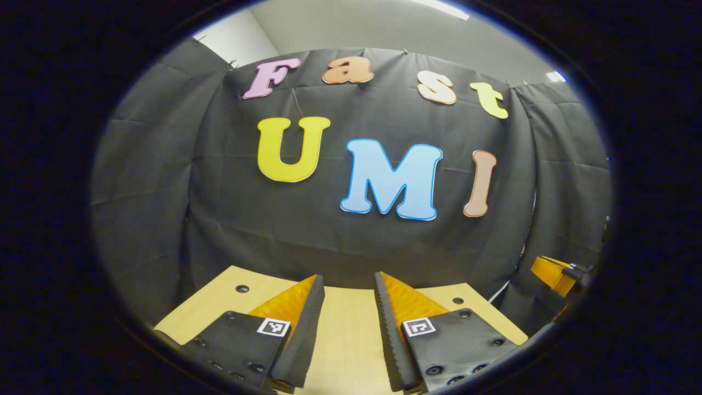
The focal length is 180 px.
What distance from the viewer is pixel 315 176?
652mm

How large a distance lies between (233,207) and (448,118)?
1.053 meters

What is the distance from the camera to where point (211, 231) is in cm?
66.1

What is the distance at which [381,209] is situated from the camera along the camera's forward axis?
63.8 centimetres

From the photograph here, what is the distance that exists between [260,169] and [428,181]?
68.6cm

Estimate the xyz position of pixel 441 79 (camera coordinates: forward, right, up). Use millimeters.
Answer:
(533, 420, 632)

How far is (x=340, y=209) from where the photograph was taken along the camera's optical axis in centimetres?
65.6

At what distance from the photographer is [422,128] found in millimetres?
599

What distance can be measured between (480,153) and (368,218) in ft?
1.972

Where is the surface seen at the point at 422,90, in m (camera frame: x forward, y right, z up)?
(0.568, 0.310, 0.534)

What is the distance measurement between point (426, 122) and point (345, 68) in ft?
1.562

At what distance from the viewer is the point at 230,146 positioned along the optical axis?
658mm

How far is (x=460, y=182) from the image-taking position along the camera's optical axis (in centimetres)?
61.4

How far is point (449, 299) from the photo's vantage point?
49.2 centimetres

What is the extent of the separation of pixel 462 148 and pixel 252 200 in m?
0.932

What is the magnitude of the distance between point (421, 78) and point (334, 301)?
1.092 m

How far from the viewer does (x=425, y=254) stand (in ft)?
2.139

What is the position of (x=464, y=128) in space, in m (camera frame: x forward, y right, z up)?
(0.577, 0.489, 0.347)

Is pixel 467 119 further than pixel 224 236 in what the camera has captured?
No
